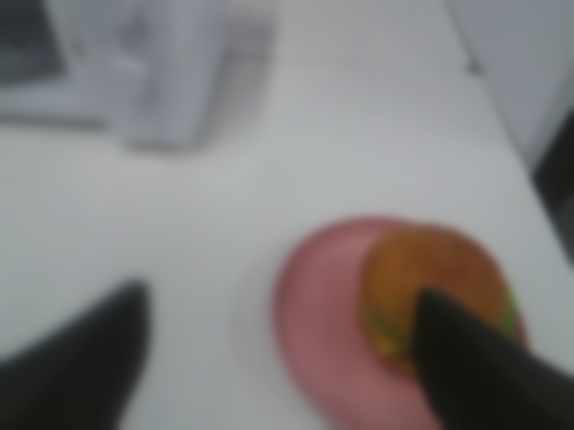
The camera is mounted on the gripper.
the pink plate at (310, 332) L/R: Right
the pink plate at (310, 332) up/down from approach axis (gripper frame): Down by 0.167 m
